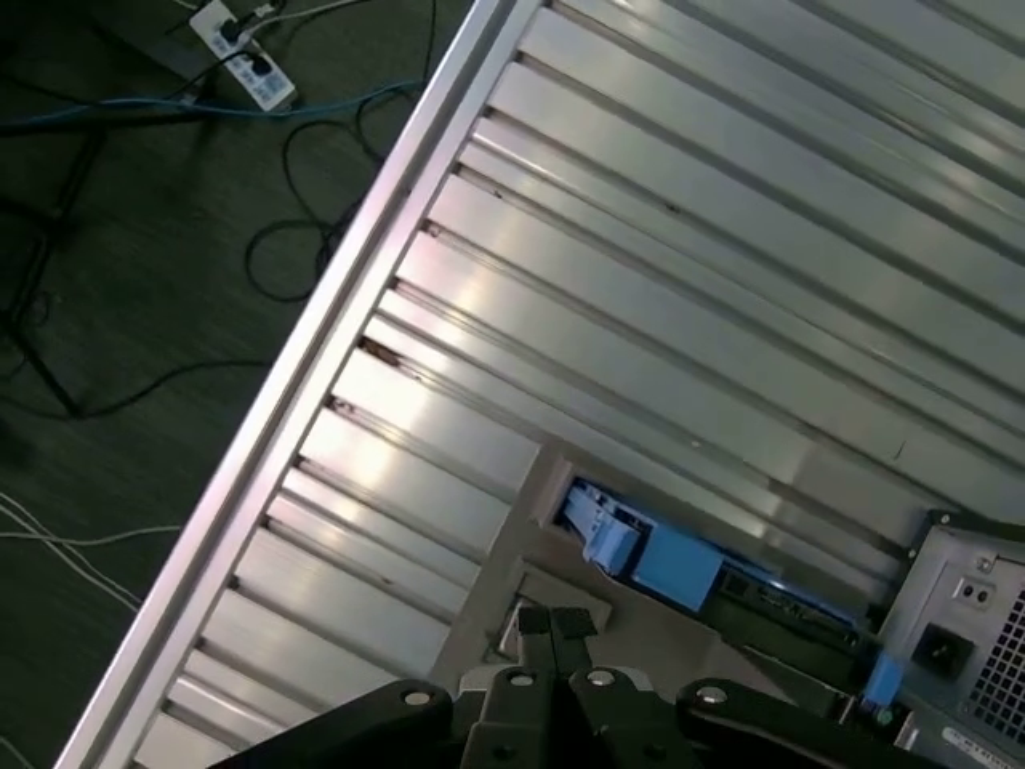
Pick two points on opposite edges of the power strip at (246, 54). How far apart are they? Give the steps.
Physical size ≈ 7.7 cm
Opposite edges: (228, 70), (259, 43)
Size in the image = √((259 - 228)² + (70 - 43)²) = 41 px
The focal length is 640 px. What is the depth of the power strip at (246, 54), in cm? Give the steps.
Distance from the camera = focal length · physical size / size in the image = 640 · 7.7 / 41 = 120.2 cm
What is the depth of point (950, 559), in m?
0.37
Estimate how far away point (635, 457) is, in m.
0.38
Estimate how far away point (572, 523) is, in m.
0.32
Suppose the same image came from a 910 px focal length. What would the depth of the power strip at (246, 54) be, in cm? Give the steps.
Distance from the camera = focal length · physical size / size in the image = 910 · 7.7 / 41 = 170.9 cm
